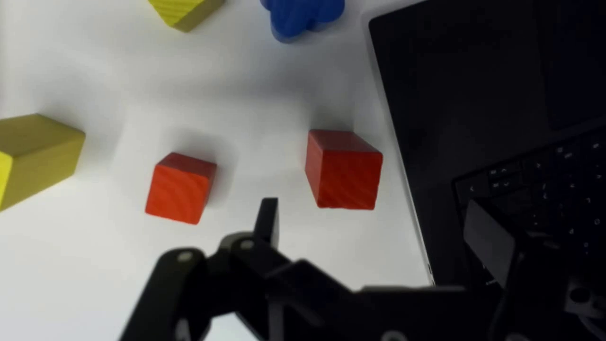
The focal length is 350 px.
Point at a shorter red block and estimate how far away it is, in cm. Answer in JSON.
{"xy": [177, 191], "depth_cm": 18.7}
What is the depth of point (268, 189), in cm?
22.4
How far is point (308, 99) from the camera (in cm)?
21.1
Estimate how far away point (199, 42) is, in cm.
19.7
